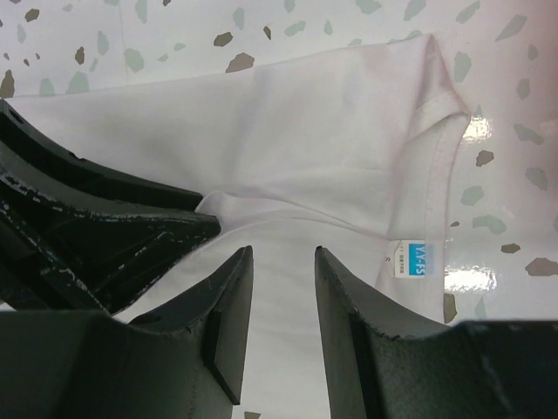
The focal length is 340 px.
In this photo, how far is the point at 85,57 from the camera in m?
0.256

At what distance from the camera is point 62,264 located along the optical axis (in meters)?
0.150

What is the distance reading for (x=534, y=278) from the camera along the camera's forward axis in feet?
0.683

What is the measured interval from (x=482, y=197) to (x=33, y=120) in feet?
1.099

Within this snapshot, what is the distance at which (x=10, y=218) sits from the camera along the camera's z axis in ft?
0.430

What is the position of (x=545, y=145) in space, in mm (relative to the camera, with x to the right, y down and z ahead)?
(152, -41, 199)

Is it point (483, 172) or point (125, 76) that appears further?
point (125, 76)

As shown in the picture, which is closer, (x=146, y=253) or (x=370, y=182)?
(x=146, y=253)

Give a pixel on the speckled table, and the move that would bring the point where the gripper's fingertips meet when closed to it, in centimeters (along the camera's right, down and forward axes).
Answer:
[131,44], offset (-11.1, -14.1, 9.7)

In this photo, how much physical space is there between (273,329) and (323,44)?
0.197 meters

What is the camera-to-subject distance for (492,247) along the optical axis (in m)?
0.211

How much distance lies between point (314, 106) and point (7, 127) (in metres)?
0.163

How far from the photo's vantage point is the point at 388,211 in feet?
0.728

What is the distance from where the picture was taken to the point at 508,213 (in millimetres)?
207

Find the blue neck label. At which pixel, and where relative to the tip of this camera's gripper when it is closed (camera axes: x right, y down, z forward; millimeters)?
(418, 257), offset (87, 9, 72)

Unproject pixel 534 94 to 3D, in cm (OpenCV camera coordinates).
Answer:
(14.5, -7.0, 19.7)

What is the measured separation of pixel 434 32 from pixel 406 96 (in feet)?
0.157

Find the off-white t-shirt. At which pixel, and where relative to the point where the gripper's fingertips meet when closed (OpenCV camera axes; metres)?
[306, 130], offset (0.015, -0.074, 0.077)

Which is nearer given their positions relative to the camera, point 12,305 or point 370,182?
point 12,305

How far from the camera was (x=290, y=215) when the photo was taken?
0.774 ft
